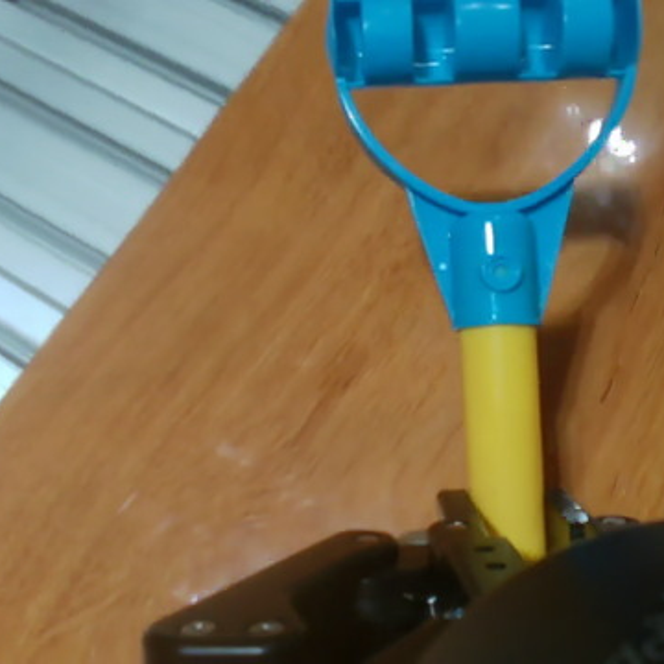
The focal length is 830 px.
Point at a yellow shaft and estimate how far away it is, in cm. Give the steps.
Pixel: (500, 375)
Endpoints: (467, 445), (541, 441)
Apparent size = sqrt((541 - 467)**2 + (445 - 441)**2) = 74 px
Real size ~ 1.5 cm
Depth = focal length * real size / apparent size = 830 * 1.5 / 74 = 16.8 cm
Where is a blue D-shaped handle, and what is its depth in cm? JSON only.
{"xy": [541, 35], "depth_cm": 18.3}
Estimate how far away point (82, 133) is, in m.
0.357
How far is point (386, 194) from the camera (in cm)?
33.0
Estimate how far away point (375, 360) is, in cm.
30.7
